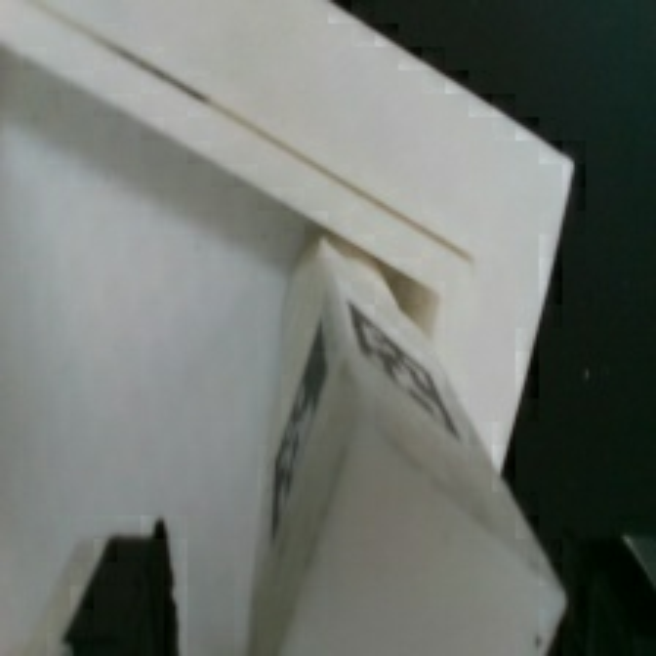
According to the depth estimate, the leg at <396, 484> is 5.5 cm from the camera.
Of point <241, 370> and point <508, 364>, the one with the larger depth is point <241, 370>.
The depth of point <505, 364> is 12.1 cm.
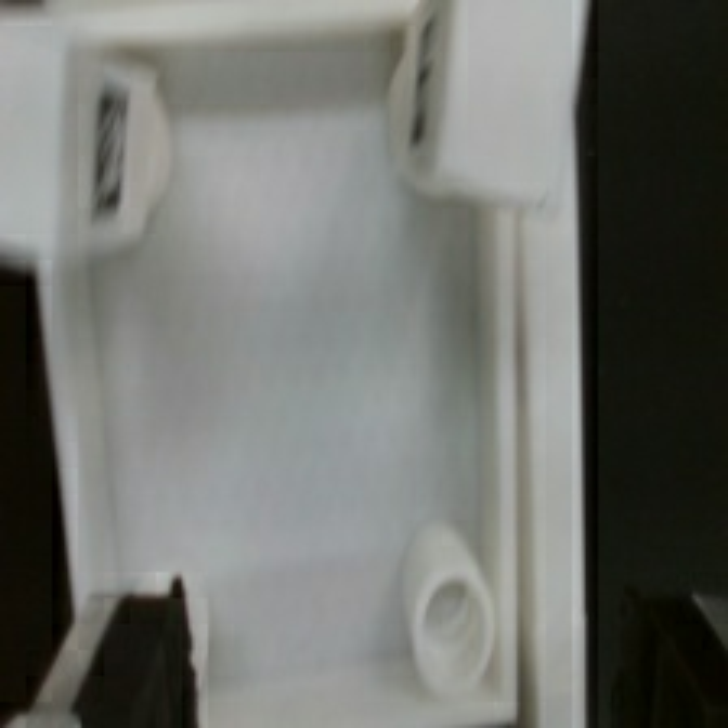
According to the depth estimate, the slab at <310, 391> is 21.3 cm from the camera.
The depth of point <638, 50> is 21.1 cm.
